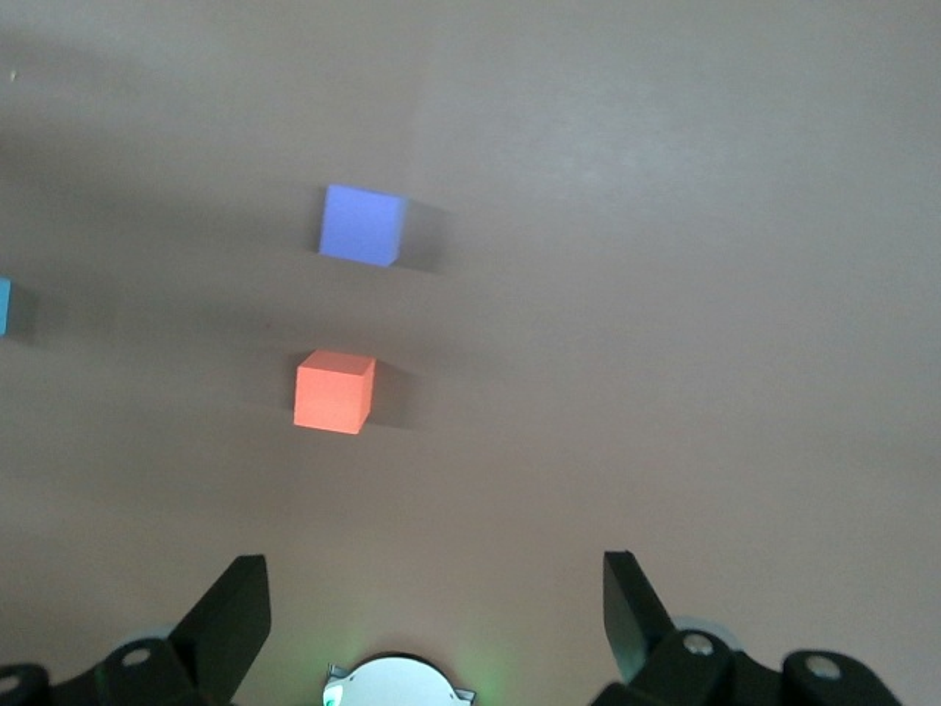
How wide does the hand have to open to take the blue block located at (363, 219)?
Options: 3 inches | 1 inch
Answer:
3 inches
